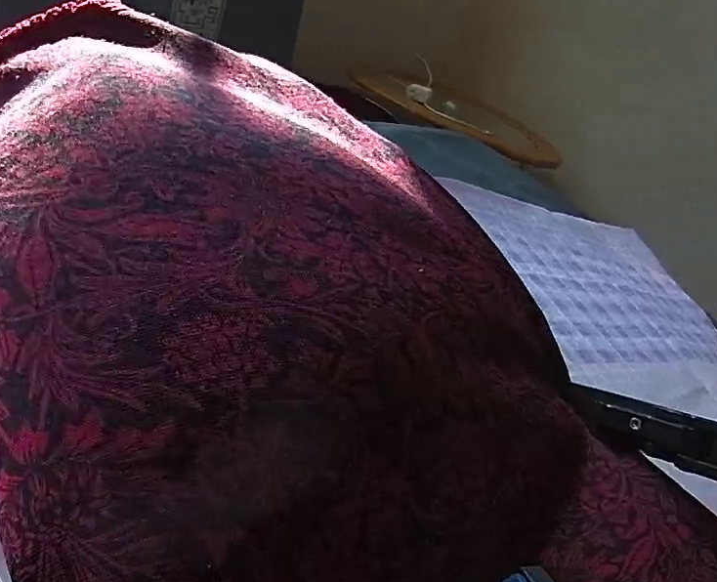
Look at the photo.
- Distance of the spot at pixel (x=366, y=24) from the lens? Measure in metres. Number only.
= 1.582
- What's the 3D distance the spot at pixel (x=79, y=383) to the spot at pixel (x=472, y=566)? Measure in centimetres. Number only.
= 9.0
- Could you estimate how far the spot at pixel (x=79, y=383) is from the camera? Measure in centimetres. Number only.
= 9.8
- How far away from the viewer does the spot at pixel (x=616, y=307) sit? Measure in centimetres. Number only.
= 44.7
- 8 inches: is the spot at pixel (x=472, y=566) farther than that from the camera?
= No.
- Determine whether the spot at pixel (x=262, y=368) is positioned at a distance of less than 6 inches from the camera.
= Yes.
